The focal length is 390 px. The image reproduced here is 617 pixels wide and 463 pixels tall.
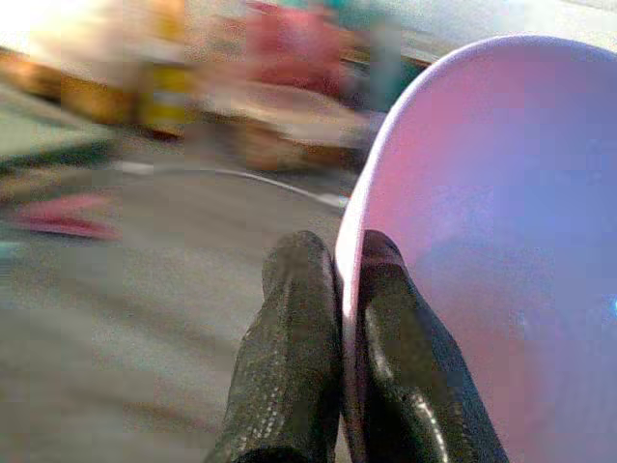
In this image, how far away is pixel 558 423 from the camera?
0.13m

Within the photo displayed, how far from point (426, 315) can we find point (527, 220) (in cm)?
9.2

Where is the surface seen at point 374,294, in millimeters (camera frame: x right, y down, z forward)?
(11, 11, 66)

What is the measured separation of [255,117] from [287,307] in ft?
1.07

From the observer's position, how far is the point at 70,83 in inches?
15.33

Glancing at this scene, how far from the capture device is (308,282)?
0.07m

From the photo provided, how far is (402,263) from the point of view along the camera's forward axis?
0.242 ft

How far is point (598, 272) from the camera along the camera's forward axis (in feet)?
0.45

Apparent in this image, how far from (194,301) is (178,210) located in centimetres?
10.0

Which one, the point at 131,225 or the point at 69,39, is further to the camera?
the point at 69,39

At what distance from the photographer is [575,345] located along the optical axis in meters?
0.14

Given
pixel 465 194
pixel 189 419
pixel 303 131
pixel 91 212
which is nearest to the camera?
pixel 465 194

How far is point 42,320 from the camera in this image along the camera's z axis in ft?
0.60

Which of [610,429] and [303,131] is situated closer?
[610,429]

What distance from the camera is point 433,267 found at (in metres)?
0.13

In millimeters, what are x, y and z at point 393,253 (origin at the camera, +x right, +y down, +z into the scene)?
(16, 4, 75)

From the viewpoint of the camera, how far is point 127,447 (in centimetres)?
14.4

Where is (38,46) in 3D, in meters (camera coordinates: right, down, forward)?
(-0.257, -0.175, 0.367)

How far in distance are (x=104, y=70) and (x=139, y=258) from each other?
0.24m

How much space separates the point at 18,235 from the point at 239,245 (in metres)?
0.13

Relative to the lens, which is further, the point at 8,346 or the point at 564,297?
the point at 8,346

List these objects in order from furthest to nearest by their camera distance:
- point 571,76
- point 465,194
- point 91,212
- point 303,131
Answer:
1. point 303,131
2. point 91,212
3. point 465,194
4. point 571,76
